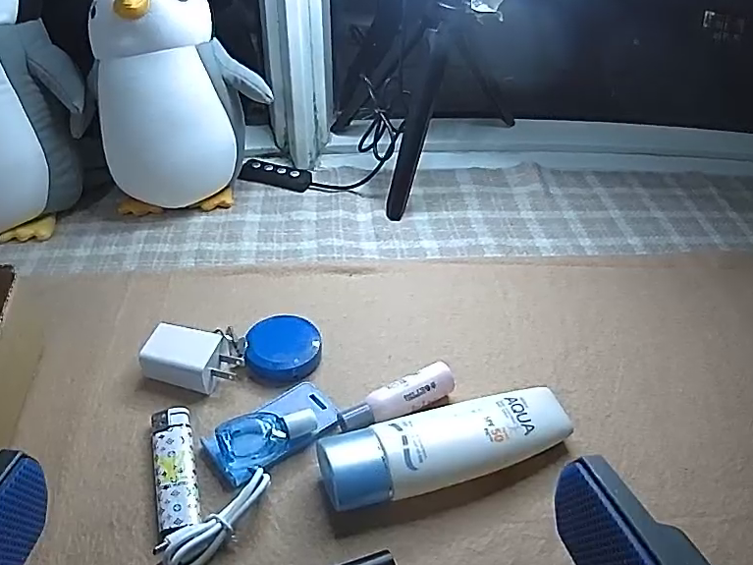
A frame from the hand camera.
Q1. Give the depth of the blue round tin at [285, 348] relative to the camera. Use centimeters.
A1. 38.4 cm or so.

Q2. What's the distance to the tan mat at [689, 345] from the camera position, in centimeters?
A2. The tan mat at [689, 345] sits about 37.3 cm away.

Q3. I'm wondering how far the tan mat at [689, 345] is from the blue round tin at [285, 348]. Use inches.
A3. Around 11.5 in, point to point.

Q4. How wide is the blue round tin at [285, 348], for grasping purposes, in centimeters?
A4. I'd put it at 5.0 cm.

